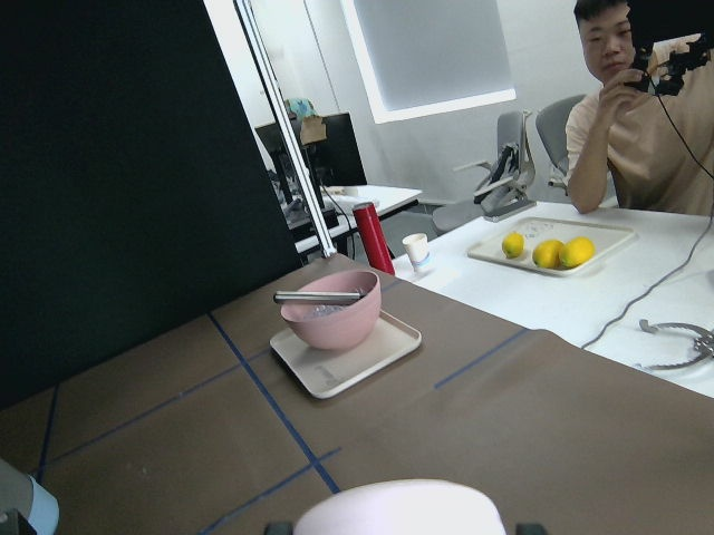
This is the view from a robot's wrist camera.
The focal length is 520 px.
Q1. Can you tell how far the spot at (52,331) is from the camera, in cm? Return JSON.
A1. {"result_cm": 127}

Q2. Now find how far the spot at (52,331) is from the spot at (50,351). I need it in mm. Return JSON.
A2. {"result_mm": 51}

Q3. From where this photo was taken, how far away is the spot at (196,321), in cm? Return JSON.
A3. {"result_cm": 137}

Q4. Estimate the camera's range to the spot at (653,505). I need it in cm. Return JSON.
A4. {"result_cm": 49}

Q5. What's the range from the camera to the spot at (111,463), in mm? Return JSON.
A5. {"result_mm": 862}

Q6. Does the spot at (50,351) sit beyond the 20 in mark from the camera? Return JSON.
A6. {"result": true}

